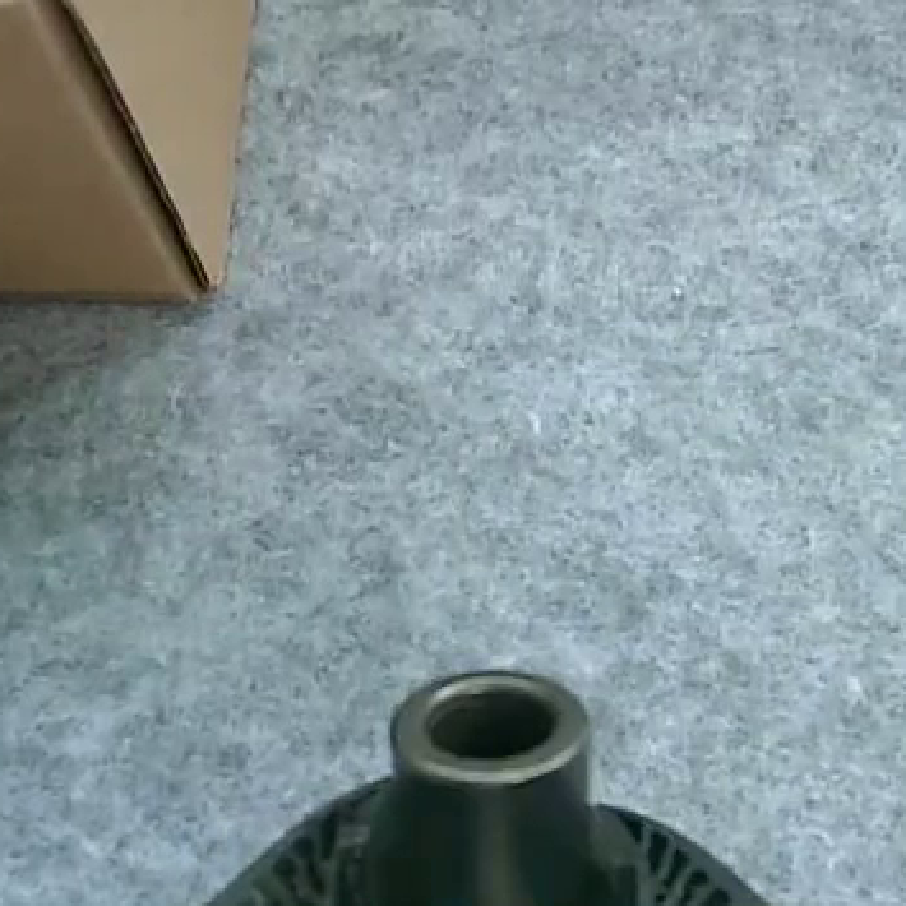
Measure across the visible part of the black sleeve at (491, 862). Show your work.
True size ≈ 2.2 cm
Edge pixels: (367, 884), (599, 845)
Size in the image = √((599 − 367)² + (884 − 845)²) = 235 px
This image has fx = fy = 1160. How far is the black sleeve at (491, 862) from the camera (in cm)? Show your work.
Depth = focal length × true size ÷ size in the image = 1160 × 2.2 ÷ 235 = 10.9 cm
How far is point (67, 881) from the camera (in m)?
0.16
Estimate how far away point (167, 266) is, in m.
0.18
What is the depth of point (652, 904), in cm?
10.5
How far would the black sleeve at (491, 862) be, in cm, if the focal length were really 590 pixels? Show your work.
Depth = focal length × true size ÷ size in the image = 590 × 2.2 ÷ 235 = 5.5 cm
